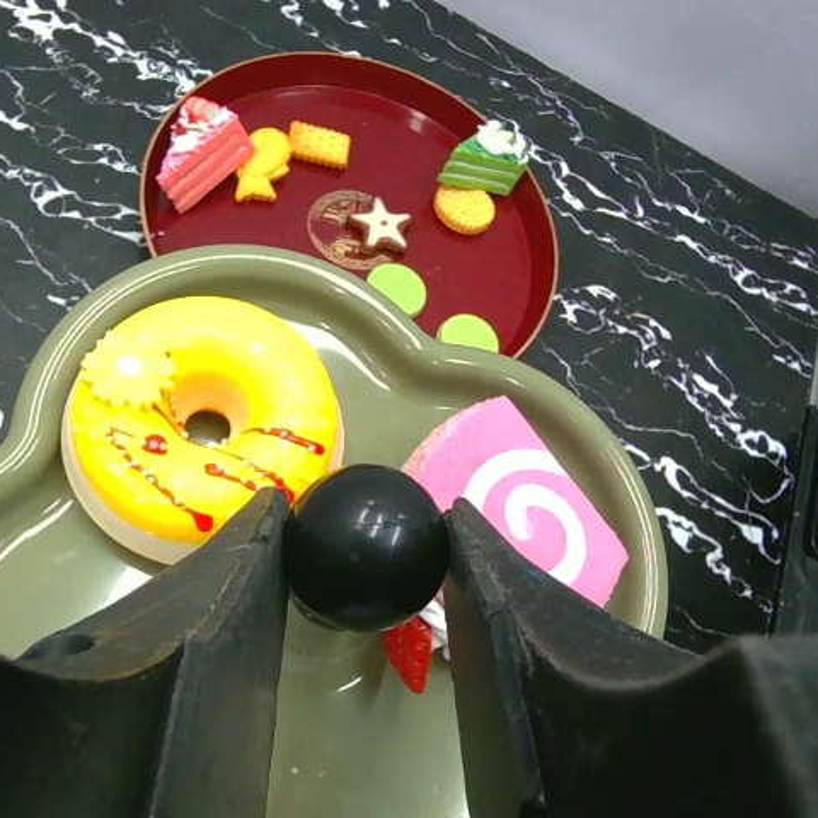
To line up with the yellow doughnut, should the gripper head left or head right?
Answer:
left
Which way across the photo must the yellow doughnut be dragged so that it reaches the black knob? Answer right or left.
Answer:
right
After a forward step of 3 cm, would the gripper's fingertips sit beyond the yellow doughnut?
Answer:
Nope
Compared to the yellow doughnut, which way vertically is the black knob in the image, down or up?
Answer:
down
